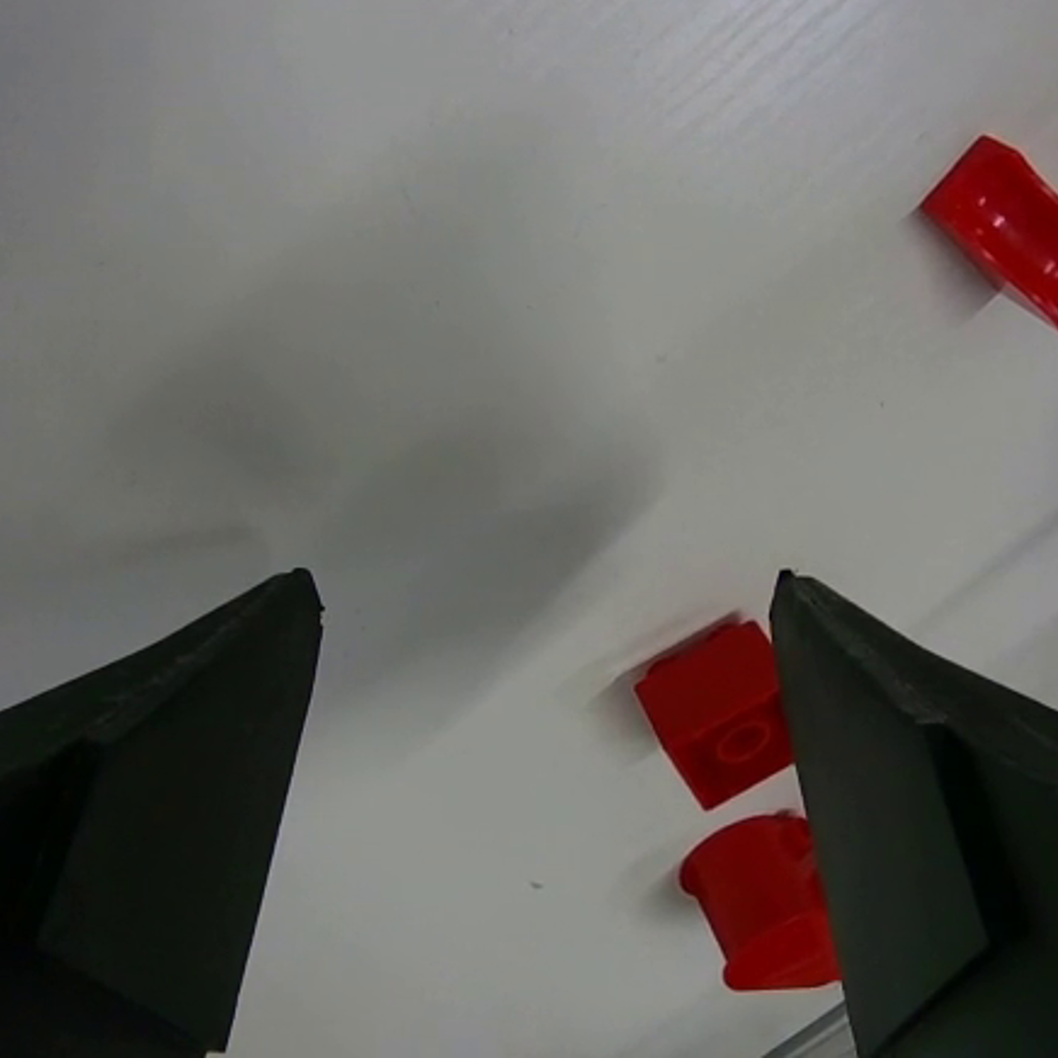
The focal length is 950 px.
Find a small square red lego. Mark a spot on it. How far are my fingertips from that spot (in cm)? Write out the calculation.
Where the fingertips would meet: pixel (541, 595), depth ≈ 14.9 cm
Small square red lego: pixel (707, 695), depth ≈ 20.4 cm
Ahead = object depth - fingertip depth = 20.4 - 14.9 = 5.5 cm
Right of the fingertips ≈ 3.3 cm
Down from the fingertips ≈ 2.9 cm
Distance = sqrt(ahead^2 + right^2 + down^2) = sqrt(5.5^2 + 3.3^2 + 2.9^2) = 7.0 cm
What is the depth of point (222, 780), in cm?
11.2
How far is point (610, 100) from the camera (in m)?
0.138
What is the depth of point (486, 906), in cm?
25.5
